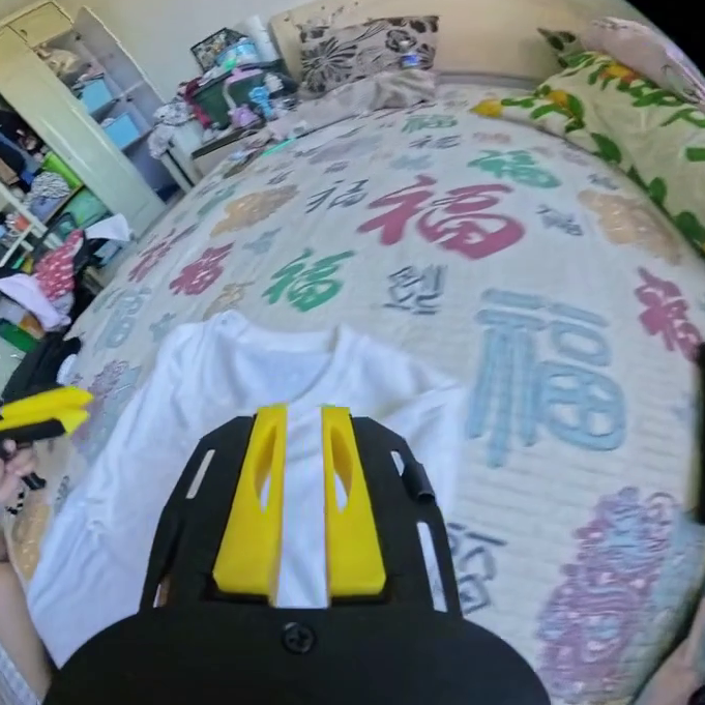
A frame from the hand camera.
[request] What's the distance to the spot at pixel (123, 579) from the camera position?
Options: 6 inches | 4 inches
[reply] 6 inches
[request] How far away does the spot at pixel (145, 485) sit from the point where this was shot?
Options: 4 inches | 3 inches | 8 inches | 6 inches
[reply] 8 inches
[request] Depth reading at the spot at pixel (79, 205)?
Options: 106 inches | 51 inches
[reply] 51 inches
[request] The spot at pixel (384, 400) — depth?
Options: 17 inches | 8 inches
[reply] 8 inches
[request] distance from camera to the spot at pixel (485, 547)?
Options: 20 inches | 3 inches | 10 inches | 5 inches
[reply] 5 inches
